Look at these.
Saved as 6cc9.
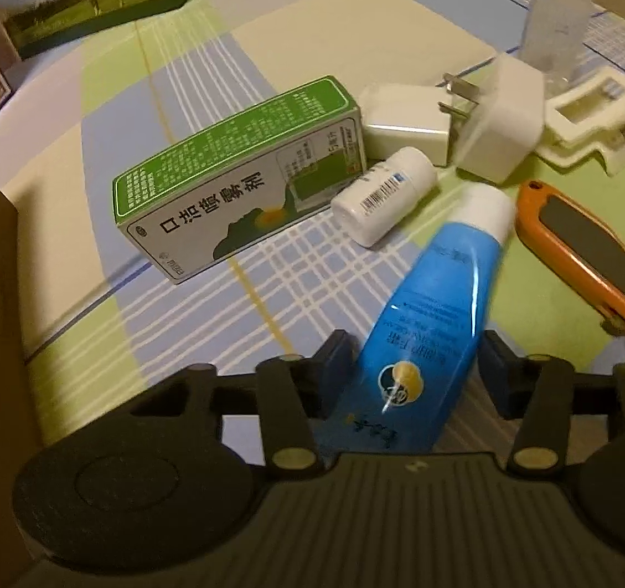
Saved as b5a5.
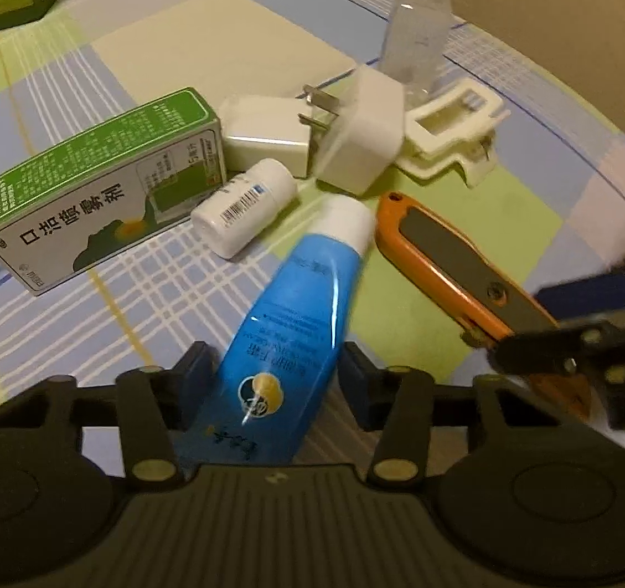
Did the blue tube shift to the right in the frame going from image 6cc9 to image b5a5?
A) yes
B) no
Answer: B
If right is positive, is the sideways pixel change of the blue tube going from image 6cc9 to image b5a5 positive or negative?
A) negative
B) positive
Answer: A
